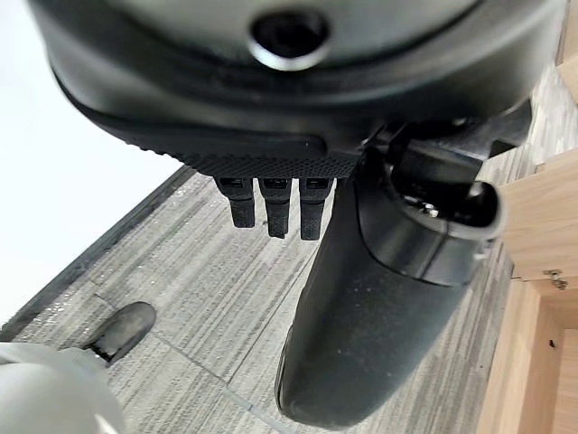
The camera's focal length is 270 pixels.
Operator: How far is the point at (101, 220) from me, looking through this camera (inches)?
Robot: I'd say 20.8 inches.
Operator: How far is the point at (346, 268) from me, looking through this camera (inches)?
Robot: I'd say 2.4 inches.
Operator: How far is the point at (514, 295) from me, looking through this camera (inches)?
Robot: I'd say 42.8 inches.
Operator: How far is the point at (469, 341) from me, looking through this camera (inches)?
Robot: I'd say 39.1 inches.
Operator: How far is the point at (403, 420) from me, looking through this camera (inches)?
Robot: I'd say 30.5 inches.
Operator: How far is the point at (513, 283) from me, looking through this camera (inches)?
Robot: I'd say 44.0 inches.
